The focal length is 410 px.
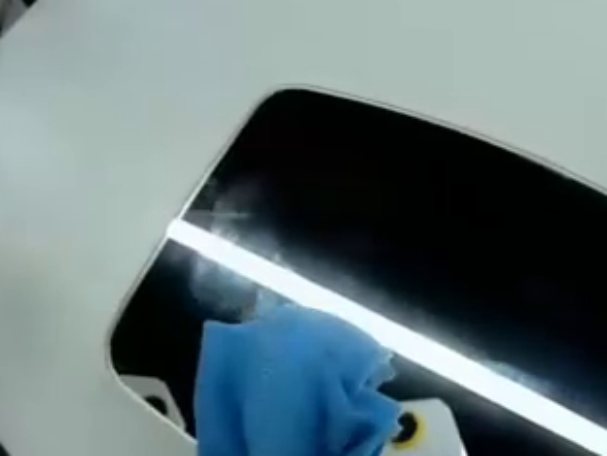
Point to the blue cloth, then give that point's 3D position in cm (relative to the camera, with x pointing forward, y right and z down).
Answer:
(291, 402), at (10.3, -0.3, 4.7)

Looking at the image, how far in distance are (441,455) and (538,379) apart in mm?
43

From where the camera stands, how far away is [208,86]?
9.06 inches

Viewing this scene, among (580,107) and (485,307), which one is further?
(580,107)

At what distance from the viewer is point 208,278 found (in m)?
0.164

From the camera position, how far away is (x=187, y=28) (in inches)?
10.72

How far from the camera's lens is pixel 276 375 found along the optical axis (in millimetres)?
108

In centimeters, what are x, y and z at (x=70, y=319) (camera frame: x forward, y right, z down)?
(17.9, -11.7, 4.3)

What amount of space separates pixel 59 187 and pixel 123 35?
0.157m

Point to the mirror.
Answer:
(476, 264)

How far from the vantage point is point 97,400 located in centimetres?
15.5

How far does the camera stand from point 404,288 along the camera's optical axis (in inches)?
5.66

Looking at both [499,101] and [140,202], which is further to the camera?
[140,202]

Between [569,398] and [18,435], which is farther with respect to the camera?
[18,435]

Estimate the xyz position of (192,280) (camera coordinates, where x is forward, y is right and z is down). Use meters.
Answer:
(0.165, -0.046, 0.021)

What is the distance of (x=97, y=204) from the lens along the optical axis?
20.9 cm

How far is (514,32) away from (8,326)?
34.4cm

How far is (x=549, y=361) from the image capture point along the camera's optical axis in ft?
0.390

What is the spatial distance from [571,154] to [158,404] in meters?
0.210
